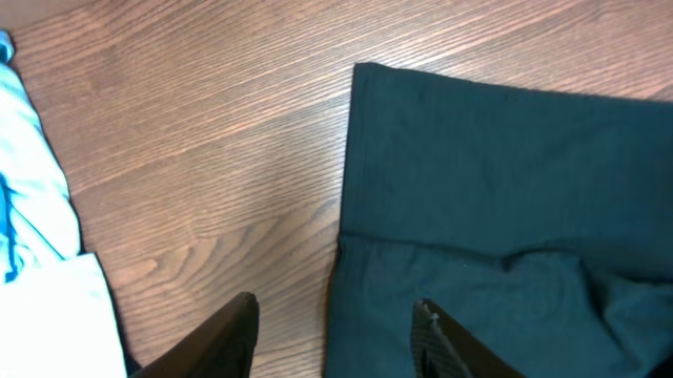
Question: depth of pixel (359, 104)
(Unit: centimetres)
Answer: 32.8 cm.

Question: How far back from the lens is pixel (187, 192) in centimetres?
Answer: 33.5 cm.

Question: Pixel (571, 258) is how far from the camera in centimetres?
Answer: 32.8 cm.

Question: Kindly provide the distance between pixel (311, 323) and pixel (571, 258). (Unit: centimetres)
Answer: 26.1 cm.

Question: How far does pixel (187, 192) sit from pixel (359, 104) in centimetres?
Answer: 18.8 cm.

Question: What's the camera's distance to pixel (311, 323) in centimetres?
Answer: 33.7 cm.

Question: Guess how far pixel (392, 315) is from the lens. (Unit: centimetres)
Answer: 33.4 cm.

